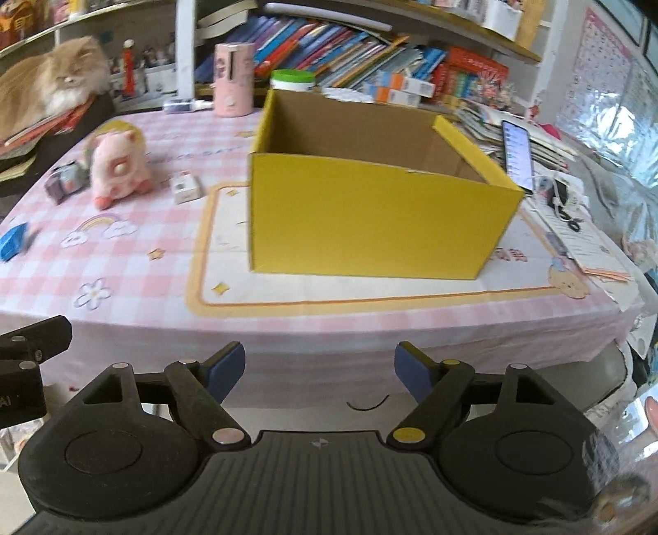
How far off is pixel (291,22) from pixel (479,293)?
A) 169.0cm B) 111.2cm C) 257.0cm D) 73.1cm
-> D
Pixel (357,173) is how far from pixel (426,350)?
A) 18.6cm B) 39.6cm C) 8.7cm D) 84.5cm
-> A
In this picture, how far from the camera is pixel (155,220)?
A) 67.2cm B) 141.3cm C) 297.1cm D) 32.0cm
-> D
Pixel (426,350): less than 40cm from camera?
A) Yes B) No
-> A
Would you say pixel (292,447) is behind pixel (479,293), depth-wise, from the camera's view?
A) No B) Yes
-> A
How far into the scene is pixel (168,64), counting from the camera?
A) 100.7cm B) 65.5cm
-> B
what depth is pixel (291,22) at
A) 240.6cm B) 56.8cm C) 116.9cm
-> B
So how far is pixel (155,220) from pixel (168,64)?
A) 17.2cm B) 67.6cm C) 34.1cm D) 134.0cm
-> B
